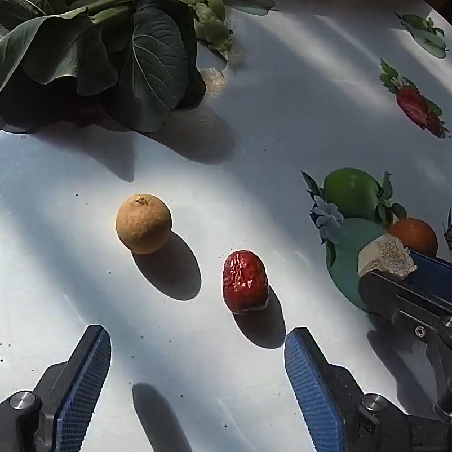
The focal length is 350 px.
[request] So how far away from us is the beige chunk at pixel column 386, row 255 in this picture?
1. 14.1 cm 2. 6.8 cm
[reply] 1
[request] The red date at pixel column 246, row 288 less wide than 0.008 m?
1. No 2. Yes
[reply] 1
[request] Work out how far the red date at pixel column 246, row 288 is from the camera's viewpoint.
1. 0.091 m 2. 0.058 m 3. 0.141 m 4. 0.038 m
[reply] 3
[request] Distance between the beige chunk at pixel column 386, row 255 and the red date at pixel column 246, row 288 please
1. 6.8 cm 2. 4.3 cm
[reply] 1
